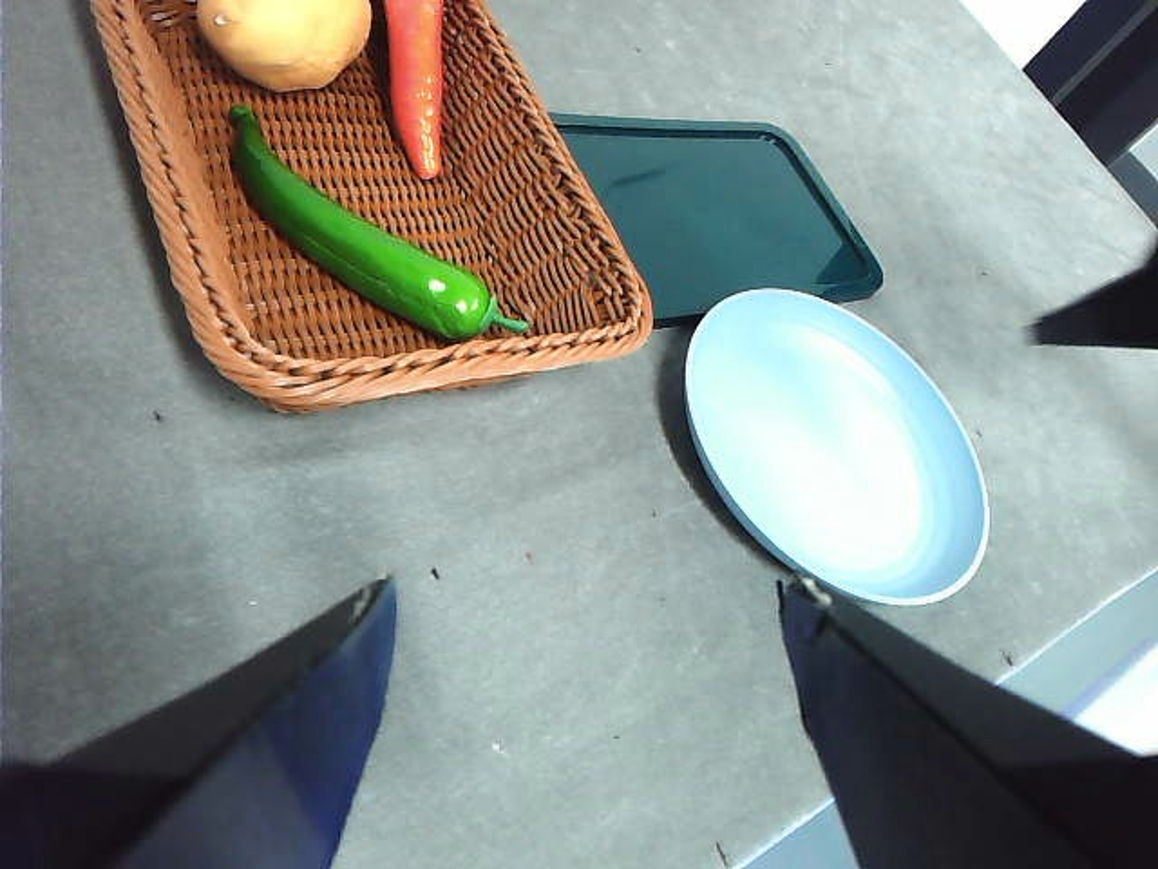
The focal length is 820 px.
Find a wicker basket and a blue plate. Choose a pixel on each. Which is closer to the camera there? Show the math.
Wicker basket: at (199, 274), depth ≈ 28.6 cm
Blue plate: at (903, 545), depth ≈ 46.1 cm
Compare the depths: 28.6 < 46.1
Closer to the camera: wicker basket
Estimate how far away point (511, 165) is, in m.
0.424
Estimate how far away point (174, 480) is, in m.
0.308
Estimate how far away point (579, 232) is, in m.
0.399
